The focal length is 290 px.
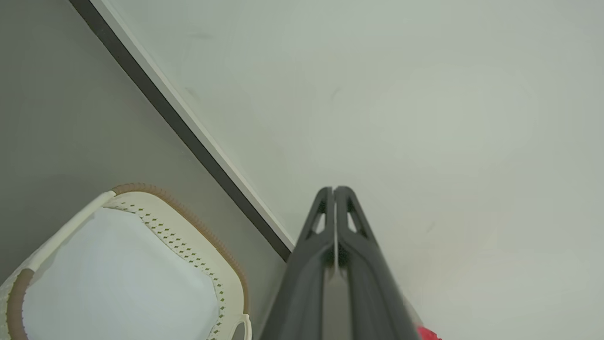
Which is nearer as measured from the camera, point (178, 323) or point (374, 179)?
point (178, 323)

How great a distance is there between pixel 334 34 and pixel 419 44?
15.3cm

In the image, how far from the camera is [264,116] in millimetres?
633

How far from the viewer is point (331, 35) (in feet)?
1.683

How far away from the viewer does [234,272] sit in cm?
51.3

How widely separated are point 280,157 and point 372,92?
0.855ft

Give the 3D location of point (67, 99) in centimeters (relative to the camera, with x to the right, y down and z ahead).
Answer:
(-40.0, -12.0, 51.2)

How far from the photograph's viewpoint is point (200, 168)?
726 mm

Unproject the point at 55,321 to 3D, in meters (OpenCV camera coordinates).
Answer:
(-0.294, 0.181, 0.349)

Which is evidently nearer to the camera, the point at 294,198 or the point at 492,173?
the point at 492,173

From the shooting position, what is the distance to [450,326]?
0.952 metres

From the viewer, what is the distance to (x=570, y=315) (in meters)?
0.801

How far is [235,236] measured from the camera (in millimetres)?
754

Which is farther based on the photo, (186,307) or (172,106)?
(172,106)

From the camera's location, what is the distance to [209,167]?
0.737 meters

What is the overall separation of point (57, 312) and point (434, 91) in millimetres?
660

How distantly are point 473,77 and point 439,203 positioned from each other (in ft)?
1.008

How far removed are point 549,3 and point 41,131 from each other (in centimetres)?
82.8

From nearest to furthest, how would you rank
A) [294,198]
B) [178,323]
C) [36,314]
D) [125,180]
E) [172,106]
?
[36,314]
[178,323]
[125,180]
[172,106]
[294,198]

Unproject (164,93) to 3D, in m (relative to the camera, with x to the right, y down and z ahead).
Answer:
(-0.292, -0.163, 0.635)

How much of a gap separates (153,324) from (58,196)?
0.243 metres

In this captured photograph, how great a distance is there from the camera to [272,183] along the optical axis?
0.737m

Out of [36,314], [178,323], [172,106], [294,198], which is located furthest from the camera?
[294,198]
